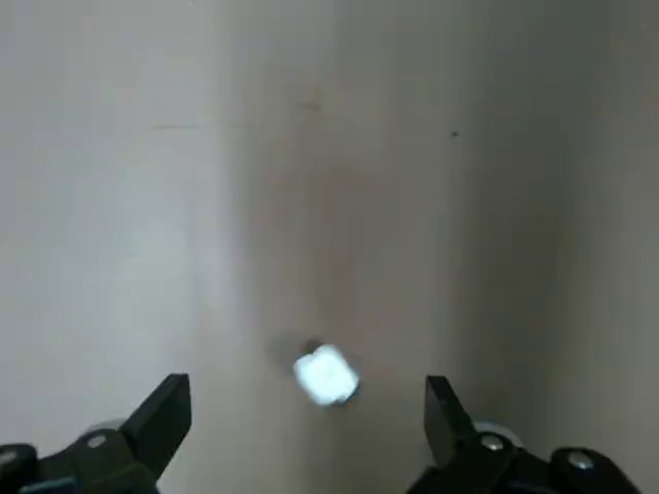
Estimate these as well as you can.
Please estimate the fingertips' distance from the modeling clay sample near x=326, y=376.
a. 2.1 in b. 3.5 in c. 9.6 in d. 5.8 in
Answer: d
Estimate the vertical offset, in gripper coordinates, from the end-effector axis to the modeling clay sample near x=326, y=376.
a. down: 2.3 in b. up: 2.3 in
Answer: a
